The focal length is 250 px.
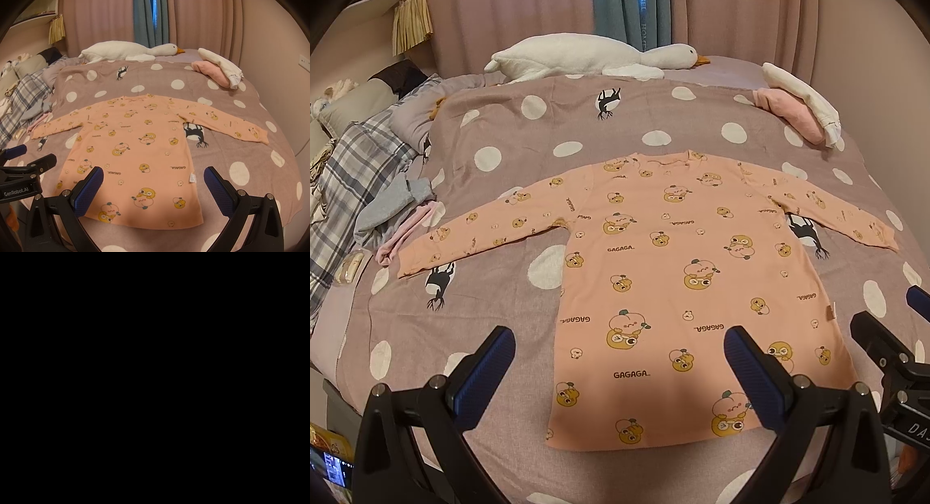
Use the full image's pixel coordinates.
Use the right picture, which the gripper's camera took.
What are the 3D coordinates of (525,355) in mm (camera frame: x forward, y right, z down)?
(241, -102, 112)

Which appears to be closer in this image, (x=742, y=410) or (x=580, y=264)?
(x=742, y=410)

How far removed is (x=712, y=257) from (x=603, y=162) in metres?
0.29

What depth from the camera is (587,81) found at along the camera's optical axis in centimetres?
55.7

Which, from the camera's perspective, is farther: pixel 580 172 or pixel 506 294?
pixel 580 172

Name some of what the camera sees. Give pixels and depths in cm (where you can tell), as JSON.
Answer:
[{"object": "mauve bedspread", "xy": [509, 126], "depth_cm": 52.1}, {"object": "peach long-sleeved shirt", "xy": [663, 256], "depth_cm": 31.3}, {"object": "grey sleeve", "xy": [399, 199]}]

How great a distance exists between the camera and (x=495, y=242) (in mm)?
351

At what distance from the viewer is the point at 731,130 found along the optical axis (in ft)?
1.68

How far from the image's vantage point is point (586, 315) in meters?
0.27

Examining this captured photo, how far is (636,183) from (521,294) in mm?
256

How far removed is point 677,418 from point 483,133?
26.24 inches

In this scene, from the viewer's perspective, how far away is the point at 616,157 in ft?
1.57

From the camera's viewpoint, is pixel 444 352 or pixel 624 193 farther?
pixel 624 193

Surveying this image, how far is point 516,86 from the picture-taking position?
1.676 feet

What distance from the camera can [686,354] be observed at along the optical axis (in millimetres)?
231

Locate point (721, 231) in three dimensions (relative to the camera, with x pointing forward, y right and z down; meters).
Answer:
(0.332, 0.143, -0.029)

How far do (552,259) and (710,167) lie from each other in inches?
12.92

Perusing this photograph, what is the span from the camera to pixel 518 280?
12.10 inches
